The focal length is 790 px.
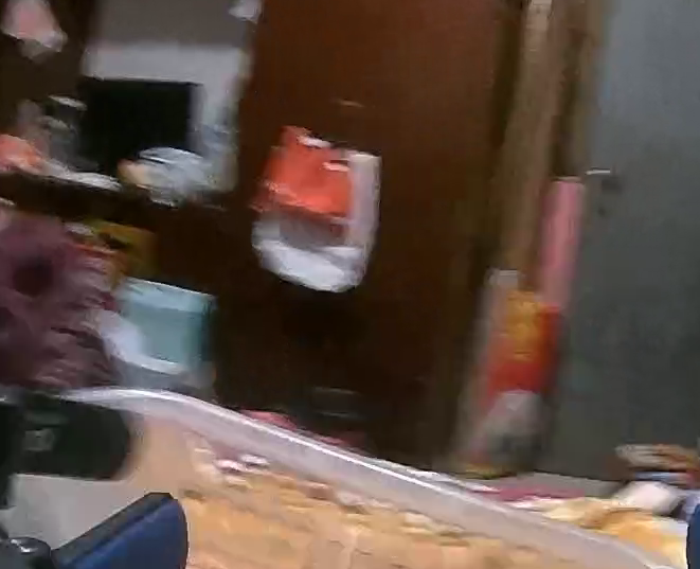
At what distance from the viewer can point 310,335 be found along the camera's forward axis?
2.532 metres

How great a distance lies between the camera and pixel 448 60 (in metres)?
2.295

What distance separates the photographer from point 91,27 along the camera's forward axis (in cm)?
332.6

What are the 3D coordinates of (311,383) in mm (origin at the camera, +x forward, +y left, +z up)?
(2543, 125, -316)

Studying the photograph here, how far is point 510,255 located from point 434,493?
235.2 cm

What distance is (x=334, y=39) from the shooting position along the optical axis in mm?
2413

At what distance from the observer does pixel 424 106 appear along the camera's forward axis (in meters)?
2.336

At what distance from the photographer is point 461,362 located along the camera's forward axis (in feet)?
8.243

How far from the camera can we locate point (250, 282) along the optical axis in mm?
2594

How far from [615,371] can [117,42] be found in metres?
2.489

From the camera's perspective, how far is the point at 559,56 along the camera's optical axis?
2.563 meters

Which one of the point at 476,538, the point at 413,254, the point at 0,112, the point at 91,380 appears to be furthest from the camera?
the point at 0,112

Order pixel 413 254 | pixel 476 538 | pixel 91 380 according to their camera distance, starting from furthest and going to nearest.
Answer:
1. pixel 413 254
2. pixel 91 380
3. pixel 476 538

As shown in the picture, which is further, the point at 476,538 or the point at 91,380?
the point at 91,380

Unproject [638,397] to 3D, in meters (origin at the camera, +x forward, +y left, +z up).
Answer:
(2.492, -0.955, -0.377)

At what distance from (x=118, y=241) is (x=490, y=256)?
1318 mm

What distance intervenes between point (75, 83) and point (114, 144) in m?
0.527

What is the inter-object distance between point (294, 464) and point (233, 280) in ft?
7.521

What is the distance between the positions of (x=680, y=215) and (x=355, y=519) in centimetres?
235.6

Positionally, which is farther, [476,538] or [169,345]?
[169,345]

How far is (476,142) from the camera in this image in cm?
233.2

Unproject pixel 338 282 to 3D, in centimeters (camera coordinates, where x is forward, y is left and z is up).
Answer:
(240.5, 3.6, 0.7)

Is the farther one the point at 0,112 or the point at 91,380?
the point at 0,112
